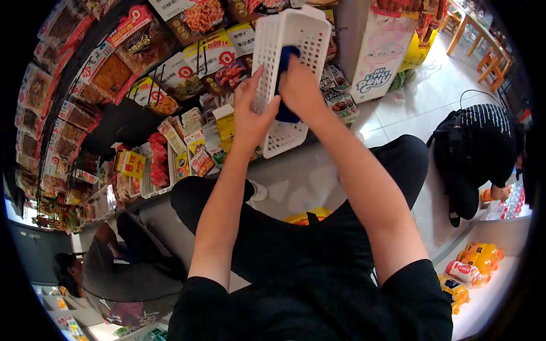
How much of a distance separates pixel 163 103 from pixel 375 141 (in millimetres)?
1025

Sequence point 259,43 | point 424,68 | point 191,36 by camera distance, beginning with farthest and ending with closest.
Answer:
point 424,68 > point 191,36 > point 259,43

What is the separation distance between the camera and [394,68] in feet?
1.813

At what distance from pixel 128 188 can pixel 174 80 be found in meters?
0.698

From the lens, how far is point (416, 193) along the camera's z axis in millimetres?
310

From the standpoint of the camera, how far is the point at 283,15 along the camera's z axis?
0.592 ft

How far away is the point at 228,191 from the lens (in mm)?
317

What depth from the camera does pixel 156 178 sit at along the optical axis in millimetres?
716

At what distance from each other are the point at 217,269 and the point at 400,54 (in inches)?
36.60

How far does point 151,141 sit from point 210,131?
1.311 feet

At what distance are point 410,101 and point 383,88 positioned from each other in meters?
0.320

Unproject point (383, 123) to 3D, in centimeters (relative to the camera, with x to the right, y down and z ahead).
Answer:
(61.7, -22.6, 79.0)

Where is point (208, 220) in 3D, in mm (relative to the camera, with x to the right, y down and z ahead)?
(-116, 104, 300)

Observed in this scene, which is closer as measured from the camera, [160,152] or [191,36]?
[191,36]

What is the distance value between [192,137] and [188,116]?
0.113 meters

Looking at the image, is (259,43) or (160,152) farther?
(160,152)

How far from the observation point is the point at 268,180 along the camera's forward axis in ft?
3.413

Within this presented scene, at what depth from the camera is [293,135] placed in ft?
1.362

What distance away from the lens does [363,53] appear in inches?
17.52

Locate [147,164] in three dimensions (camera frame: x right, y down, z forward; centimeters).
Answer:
(-72.1, -0.2, 84.3)

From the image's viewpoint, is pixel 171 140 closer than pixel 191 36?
No

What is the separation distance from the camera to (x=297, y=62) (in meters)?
0.283

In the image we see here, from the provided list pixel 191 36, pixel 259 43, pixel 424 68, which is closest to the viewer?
pixel 259 43
